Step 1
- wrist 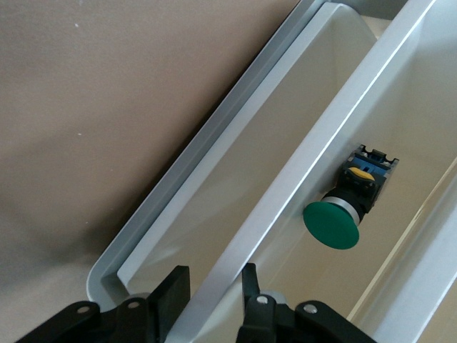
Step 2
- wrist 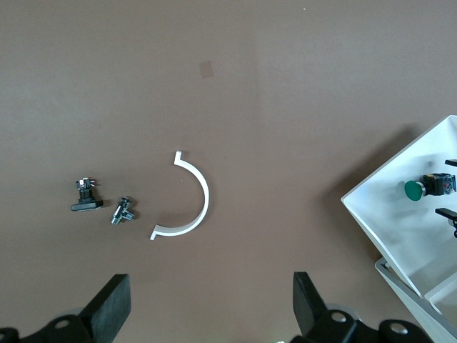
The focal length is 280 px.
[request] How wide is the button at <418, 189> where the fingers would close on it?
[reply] 3.3 cm
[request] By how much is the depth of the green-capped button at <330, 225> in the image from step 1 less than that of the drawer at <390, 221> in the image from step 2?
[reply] 37.7 cm
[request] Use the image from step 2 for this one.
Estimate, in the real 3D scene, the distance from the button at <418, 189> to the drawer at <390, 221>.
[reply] 8.8 cm
